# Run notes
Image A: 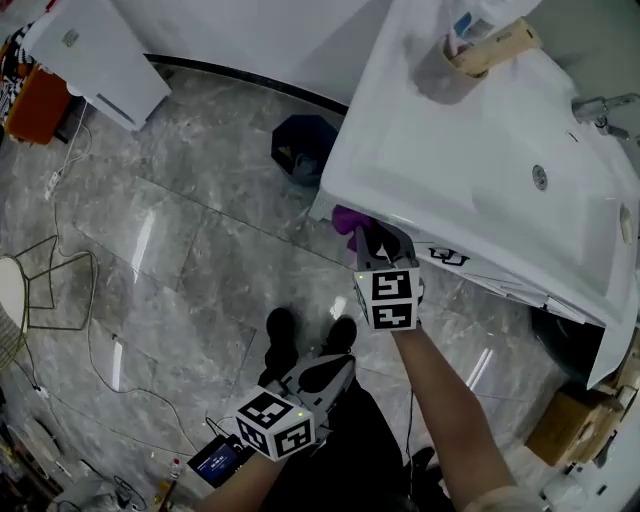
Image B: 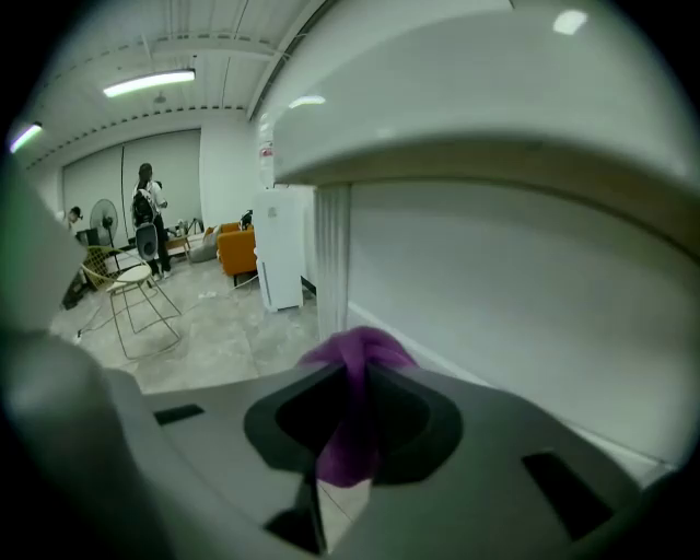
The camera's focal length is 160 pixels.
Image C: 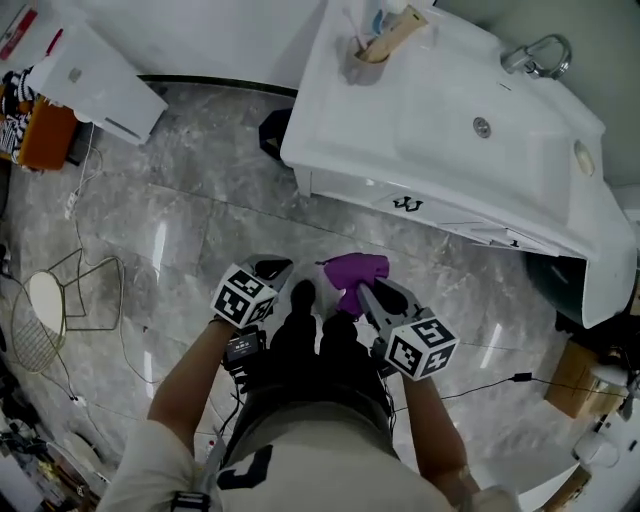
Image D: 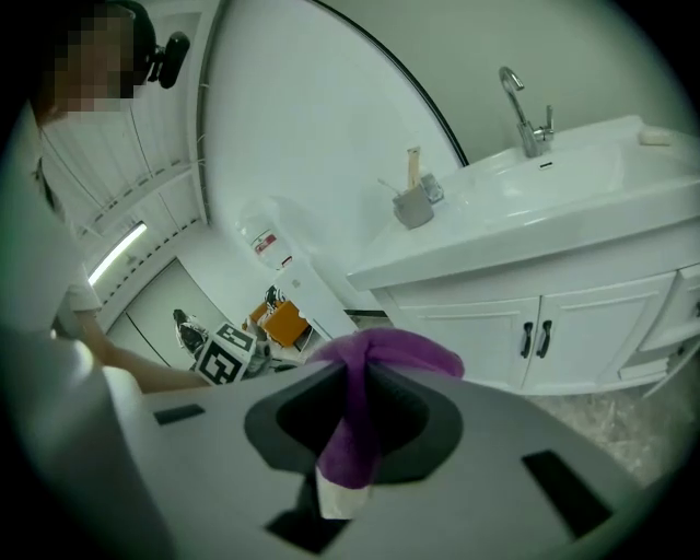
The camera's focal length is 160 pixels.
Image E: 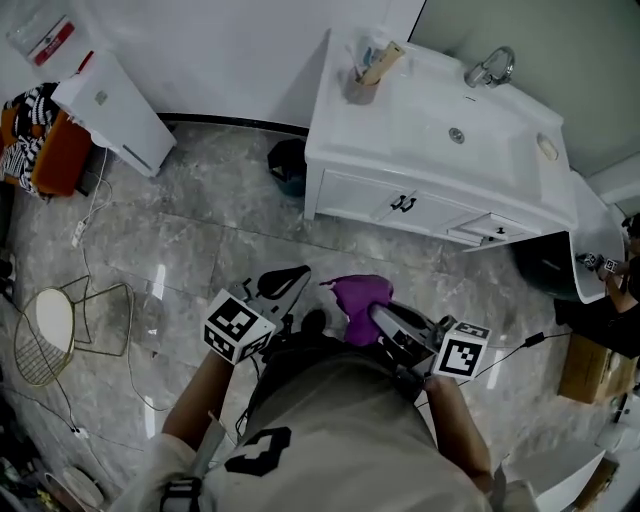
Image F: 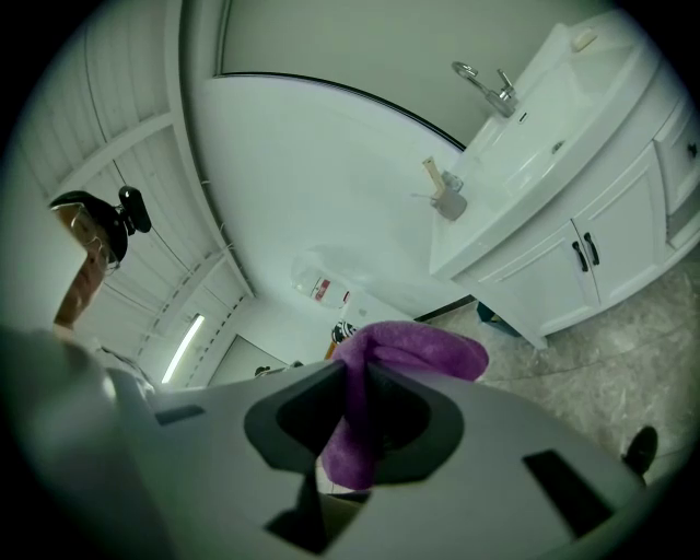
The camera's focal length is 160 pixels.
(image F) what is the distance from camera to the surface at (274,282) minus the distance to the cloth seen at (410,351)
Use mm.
Roughly 2309 mm farther from the camera.
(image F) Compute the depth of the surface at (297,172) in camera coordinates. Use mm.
Its depth is about 882 mm.
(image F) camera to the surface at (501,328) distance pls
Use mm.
I'd estimate 647 mm.
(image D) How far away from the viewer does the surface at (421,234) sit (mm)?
Roughly 369 mm from the viewpoint.
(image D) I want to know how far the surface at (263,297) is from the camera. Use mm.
2946 mm, roughly.
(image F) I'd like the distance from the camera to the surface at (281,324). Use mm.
I'd say 3183 mm.
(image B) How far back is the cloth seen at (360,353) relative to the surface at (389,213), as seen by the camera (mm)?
Roughly 21 mm.
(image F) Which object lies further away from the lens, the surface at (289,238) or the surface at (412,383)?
It would be the surface at (289,238).
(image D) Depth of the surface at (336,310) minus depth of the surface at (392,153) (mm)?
The surface at (336,310) is 813 mm farther back.
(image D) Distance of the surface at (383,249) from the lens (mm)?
399 mm or so.
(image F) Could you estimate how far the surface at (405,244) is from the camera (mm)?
Close to 997 mm.
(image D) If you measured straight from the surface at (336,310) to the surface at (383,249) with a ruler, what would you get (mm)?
My estimate is 1060 mm.
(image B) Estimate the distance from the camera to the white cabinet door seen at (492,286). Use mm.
About 52 mm from the camera.
